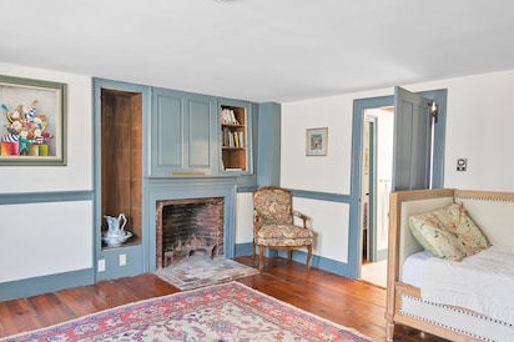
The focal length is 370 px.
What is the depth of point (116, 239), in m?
4.223
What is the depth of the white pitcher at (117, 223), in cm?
430.1
